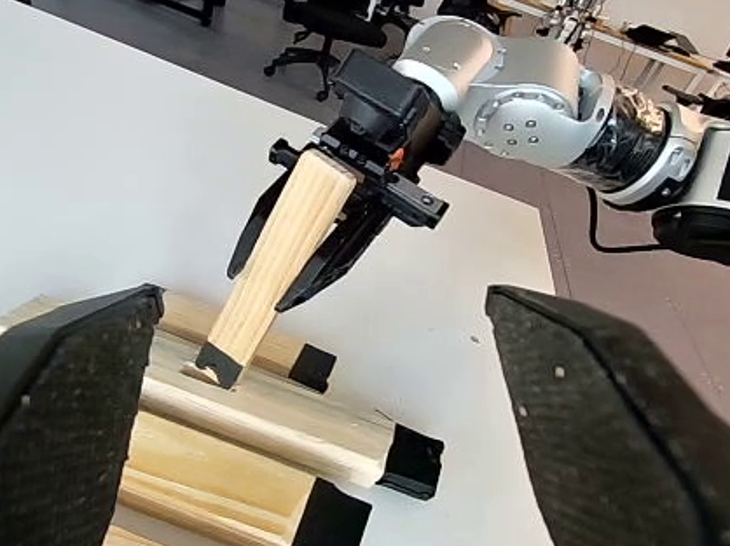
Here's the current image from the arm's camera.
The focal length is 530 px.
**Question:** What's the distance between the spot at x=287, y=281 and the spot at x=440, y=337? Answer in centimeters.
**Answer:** 19.3cm

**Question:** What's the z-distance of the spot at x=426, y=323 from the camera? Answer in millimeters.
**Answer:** 414mm

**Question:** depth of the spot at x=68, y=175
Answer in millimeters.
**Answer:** 394mm

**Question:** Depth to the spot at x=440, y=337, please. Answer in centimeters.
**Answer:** 40.7cm

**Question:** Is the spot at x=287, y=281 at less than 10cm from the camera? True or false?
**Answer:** false

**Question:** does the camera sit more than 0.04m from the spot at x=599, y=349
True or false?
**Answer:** true

